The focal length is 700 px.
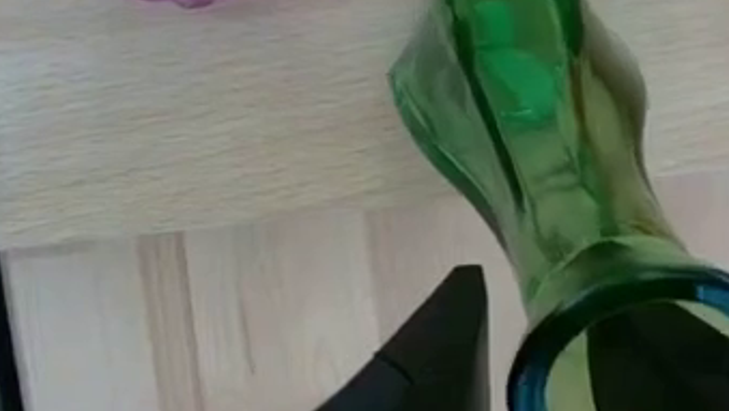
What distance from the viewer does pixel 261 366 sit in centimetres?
38.8

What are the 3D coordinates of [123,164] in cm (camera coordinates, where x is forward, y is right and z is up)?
(22.3, -7.2, 1.3)

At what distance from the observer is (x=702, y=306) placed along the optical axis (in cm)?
8.9

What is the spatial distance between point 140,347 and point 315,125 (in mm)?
228

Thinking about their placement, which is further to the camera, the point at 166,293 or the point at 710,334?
the point at 166,293

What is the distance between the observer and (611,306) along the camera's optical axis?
88mm

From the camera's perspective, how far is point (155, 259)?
38.7 centimetres

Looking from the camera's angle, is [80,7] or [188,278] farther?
[188,278]

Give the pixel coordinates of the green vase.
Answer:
(540, 102)

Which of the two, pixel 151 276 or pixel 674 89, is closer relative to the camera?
pixel 674 89

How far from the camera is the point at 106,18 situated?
8.60 inches

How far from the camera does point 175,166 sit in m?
0.222

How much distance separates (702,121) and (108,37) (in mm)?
183

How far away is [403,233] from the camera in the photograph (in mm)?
368

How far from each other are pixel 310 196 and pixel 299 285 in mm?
166

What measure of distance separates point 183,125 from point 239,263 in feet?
0.559

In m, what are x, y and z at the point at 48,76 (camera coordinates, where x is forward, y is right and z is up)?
(0.222, -0.094, 0.039)

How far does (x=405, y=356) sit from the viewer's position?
0.247 feet
